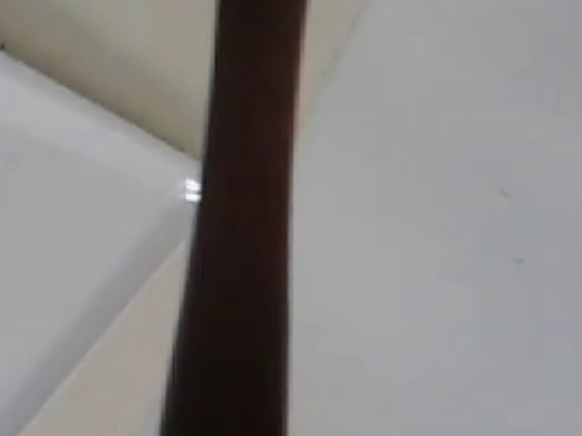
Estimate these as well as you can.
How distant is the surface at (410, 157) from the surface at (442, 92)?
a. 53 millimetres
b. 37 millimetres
b. 37 millimetres
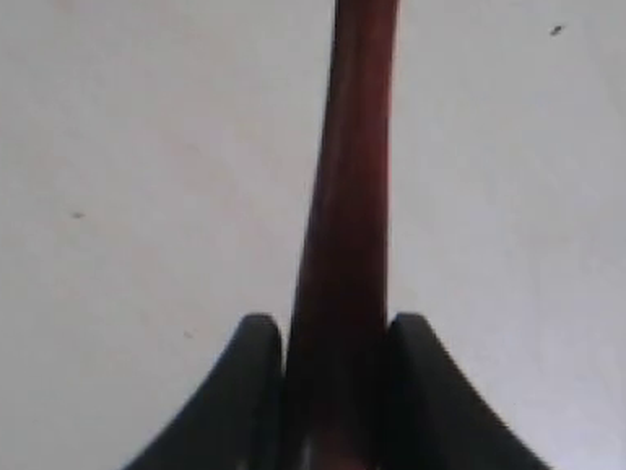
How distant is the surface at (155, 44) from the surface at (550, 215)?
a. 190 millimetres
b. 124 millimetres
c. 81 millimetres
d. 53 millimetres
b. 124 millimetres
